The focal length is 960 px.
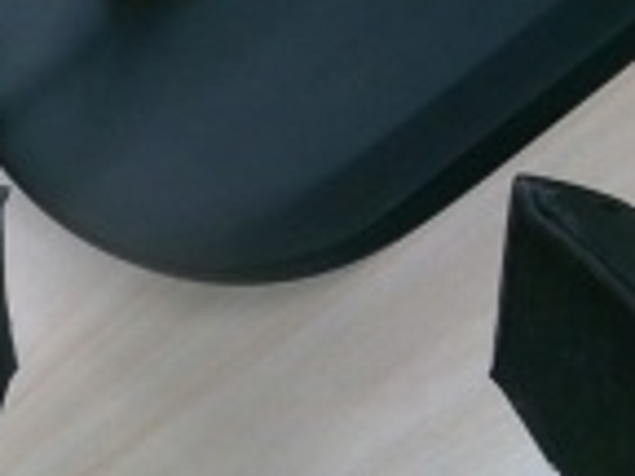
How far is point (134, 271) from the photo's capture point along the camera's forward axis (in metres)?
0.253

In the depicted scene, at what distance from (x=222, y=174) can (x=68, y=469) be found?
8.9cm

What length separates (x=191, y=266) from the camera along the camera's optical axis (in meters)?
0.253

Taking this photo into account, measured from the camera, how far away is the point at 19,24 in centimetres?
24.0

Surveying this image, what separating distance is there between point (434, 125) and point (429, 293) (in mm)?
46

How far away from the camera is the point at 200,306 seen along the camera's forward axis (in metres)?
0.258

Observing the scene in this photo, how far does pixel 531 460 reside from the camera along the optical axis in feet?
0.939

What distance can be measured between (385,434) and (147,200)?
0.093 metres

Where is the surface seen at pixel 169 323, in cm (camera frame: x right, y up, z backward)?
(-4.0, -2.3, -25.7)

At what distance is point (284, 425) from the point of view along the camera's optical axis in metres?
0.267

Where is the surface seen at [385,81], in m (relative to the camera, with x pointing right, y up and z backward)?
(0.018, 0.043, -0.268)

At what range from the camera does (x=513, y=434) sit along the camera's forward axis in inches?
11.20

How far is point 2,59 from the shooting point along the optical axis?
0.239 meters

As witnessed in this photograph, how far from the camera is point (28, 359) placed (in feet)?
0.810

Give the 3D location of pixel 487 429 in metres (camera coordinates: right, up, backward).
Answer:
(0.046, -0.053, -0.282)

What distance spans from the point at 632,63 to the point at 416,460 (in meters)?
0.128
